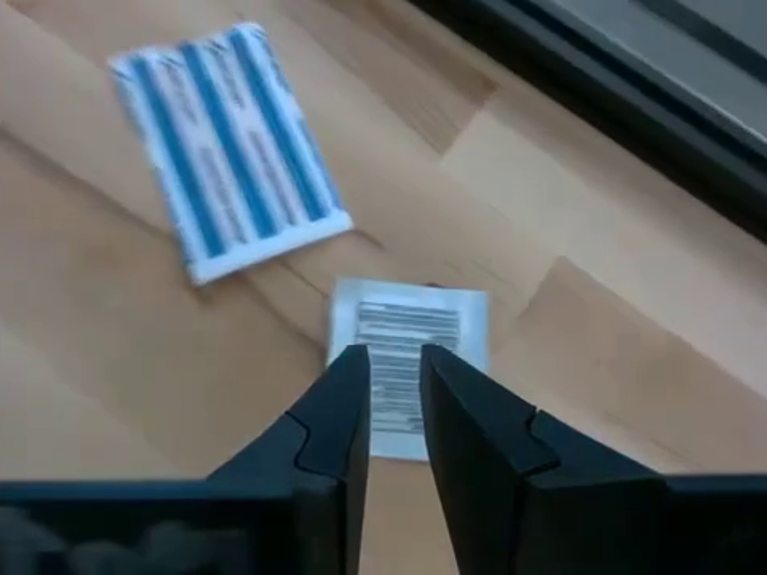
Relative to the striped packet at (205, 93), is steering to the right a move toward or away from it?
Away from

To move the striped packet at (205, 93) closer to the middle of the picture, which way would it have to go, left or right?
Right

